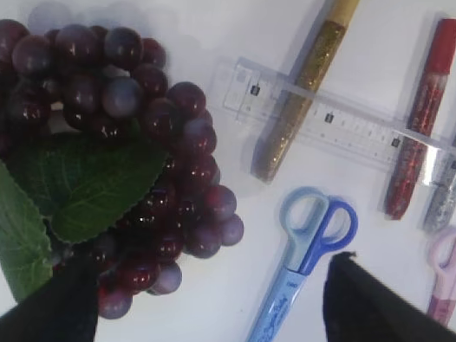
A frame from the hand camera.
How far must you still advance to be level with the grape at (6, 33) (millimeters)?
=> About 94 millimeters
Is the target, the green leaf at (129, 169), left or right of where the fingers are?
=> Left
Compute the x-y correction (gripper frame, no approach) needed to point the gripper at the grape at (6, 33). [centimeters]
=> Left by 9 centimeters, up by 6 centimeters
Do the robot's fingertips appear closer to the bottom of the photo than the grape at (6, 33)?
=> Yes
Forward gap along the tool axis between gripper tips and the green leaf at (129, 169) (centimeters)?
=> About 7 centimeters
